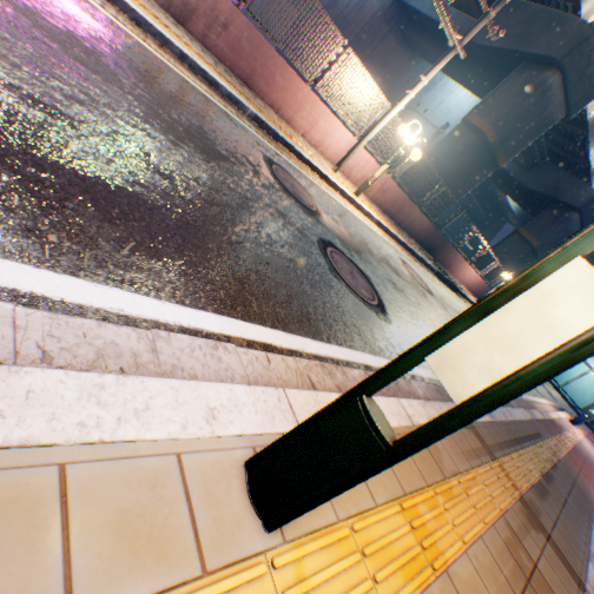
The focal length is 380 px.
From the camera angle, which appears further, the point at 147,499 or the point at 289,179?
the point at 289,179

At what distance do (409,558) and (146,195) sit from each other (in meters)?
2.52

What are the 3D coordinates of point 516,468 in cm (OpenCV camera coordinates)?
(230, 181, 415)

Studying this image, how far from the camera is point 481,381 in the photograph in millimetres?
960

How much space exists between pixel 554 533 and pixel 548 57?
677 inches

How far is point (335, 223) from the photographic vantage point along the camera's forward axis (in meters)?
7.07

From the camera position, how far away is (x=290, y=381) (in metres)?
2.31

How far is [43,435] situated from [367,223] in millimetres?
10468

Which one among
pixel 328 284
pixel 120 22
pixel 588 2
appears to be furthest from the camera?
pixel 588 2

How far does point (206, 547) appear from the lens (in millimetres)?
1035

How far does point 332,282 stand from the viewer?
443 centimetres

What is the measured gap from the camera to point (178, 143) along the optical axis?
3636 millimetres

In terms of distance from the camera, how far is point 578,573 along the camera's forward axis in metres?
3.36

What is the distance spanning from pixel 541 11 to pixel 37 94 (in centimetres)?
1968

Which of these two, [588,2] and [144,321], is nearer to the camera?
[144,321]

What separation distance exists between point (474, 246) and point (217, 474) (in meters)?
66.0

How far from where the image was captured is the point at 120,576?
0.84m

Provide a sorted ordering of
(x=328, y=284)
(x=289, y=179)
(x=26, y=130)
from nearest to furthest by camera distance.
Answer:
1. (x=26, y=130)
2. (x=328, y=284)
3. (x=289, y=179)

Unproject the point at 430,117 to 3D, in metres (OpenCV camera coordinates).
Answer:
(9.25, -12.59, 27.01)

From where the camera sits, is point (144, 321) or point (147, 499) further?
point (144, 321)

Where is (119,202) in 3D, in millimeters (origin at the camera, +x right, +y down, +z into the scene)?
(-1074, -572, 2204)

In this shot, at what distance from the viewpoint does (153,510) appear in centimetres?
99

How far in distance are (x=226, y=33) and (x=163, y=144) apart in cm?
610
